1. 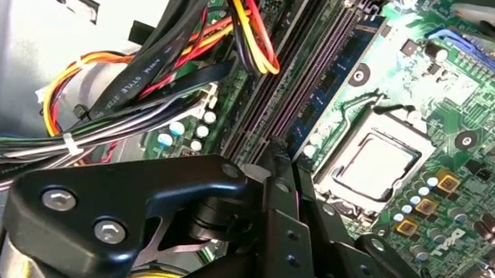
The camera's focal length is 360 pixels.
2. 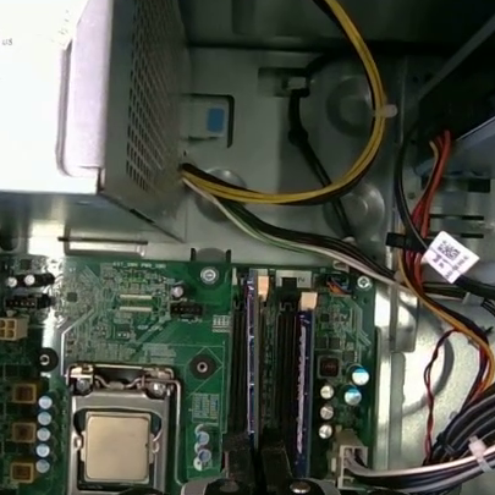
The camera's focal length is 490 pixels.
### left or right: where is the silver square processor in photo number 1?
right

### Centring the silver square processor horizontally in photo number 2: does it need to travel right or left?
right

